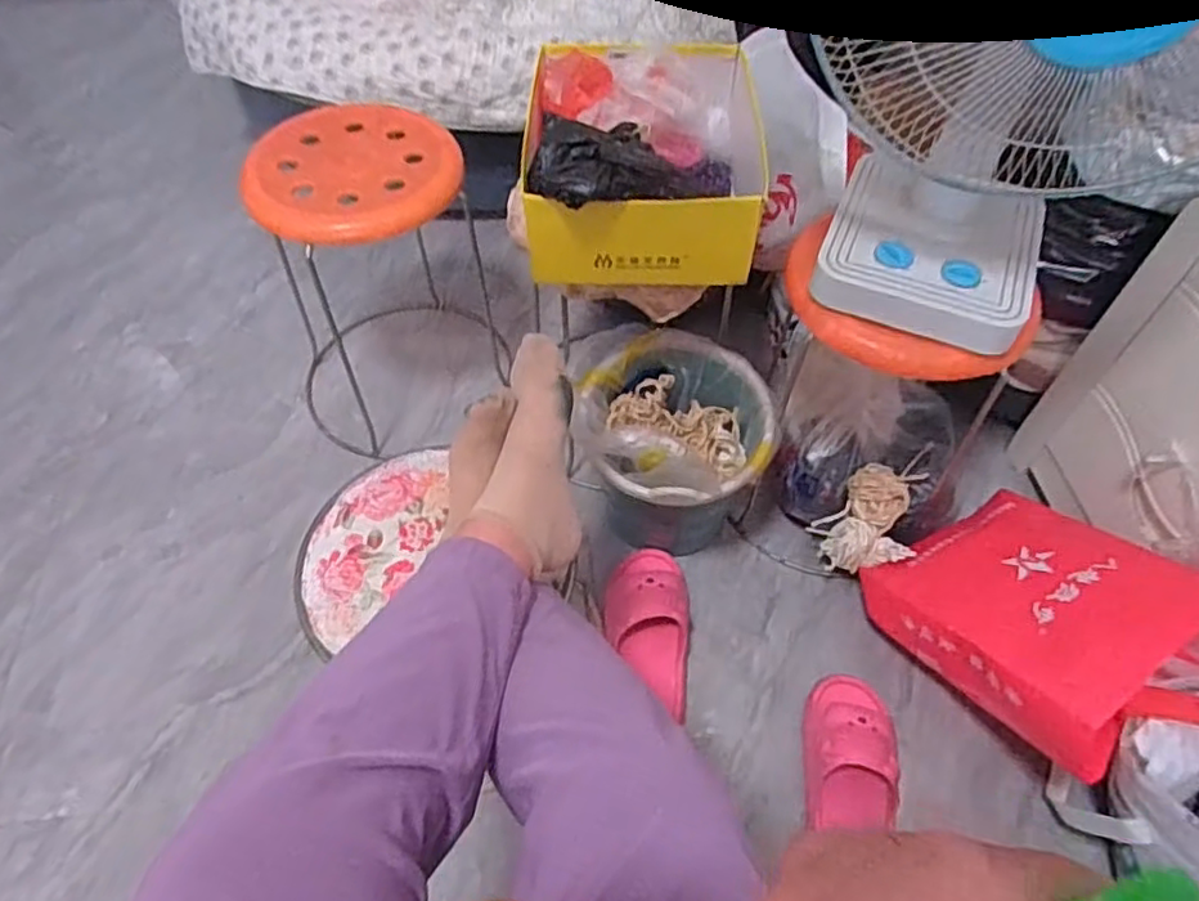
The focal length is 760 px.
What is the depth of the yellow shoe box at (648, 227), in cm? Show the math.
Edges: (521, 165), (766, 165)
True size ≈ 28.1 cm
Apparent size = 766 − 521 = 245 px
Distance = focal length × true size / apparent size = 760 × 28.1 / 245 = 87.2 cm
